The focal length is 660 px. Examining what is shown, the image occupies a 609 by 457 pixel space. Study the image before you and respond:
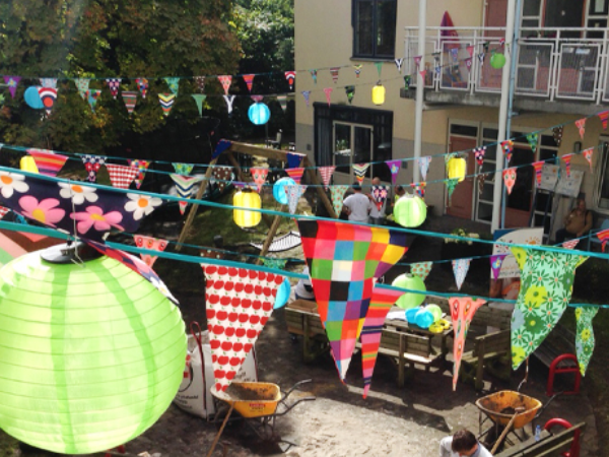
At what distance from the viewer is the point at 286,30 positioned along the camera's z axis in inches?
1194

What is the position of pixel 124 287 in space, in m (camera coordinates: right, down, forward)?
(-0.85, 0.28, 3.12)

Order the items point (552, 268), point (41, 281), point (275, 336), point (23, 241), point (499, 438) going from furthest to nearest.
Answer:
point (275, 336), point (499, 438), point (552, 268), point (23, 241), point (41, 281)

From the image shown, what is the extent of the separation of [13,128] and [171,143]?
9814 millimetres

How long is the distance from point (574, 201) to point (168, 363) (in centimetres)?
1319

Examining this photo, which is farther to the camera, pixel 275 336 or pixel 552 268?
pixel 275 336

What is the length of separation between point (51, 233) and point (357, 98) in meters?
16.3

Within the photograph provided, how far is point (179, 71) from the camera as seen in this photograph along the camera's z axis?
15663 millimetres

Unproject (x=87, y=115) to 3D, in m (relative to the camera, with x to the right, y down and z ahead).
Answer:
(-4.54, -2.37, 13.81)

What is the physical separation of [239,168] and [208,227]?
5106mm

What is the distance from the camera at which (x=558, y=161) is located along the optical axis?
574 inches

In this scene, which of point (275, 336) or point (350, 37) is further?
point (350, 37)

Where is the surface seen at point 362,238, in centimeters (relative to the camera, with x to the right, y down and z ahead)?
(35, 6, 397)

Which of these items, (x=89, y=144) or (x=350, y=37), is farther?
(x=350, y=37)

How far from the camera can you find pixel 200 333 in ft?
28.1

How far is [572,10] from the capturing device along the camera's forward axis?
14457mm

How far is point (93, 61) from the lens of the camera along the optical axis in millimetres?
14146

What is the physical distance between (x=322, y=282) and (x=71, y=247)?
1508 millimetres

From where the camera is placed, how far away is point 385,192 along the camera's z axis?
37.5 feet

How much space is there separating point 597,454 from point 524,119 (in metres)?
9.15

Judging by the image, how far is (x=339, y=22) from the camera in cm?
1912

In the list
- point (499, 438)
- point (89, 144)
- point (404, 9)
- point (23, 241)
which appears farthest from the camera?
point (404, 9)

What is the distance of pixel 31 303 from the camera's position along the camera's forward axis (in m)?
2.95
